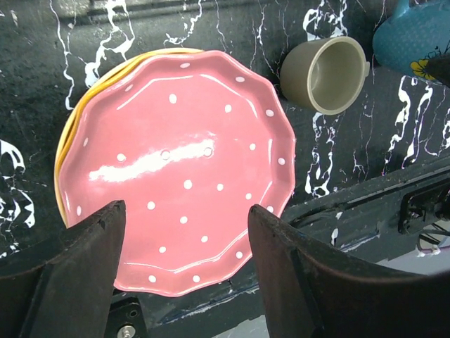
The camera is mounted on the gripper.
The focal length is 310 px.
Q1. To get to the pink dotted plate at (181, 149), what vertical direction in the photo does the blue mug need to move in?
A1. down

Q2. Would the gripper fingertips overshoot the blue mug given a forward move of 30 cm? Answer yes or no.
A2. yes

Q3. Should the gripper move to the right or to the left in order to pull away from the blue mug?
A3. left

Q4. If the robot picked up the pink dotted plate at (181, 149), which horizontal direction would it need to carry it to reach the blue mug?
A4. right

